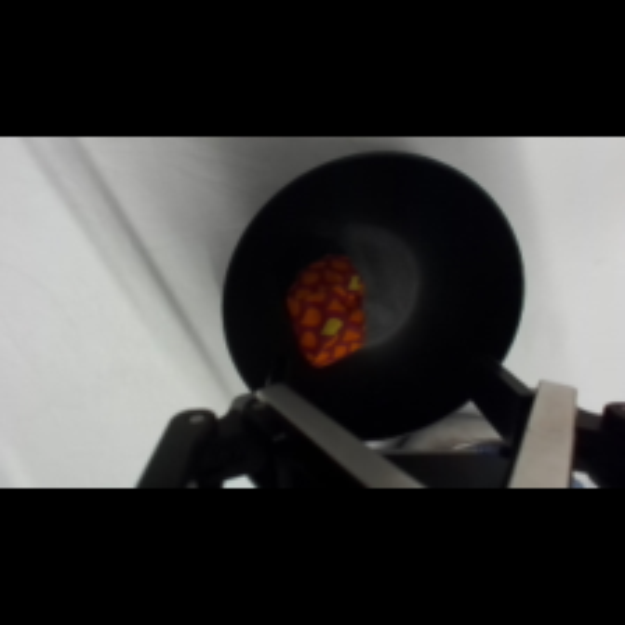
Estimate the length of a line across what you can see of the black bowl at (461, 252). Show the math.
Real span ≈ 17.0 cm
Edges: (246, 231), (506, 347)
Span in the image = sqrt((506 - 246)^2 + (347 - 231)^2) = 285 px
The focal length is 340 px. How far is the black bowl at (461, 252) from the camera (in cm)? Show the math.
Depth = focal length * real span / span in the image = 340 * 17.0 / 285 = 20.3 cm
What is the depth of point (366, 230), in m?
0.238
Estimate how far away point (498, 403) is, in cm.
12.6
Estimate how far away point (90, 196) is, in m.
0.225
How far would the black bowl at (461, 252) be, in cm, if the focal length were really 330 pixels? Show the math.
Depth = focal length * real span / span in the image = 330 * 17.0 / 285 = 19.7 cm
